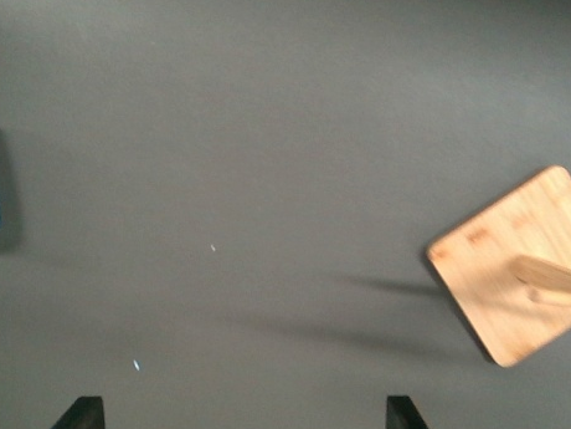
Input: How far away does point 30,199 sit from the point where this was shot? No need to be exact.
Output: 47 centimeters, roughly.
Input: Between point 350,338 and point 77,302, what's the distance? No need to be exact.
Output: Approximately 29 centimeters.
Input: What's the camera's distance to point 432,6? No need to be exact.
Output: 48 centimeters or so.
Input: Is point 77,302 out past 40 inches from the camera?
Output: no
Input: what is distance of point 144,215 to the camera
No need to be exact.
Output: Around 48 centimeters.
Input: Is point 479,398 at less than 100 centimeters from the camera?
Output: yes
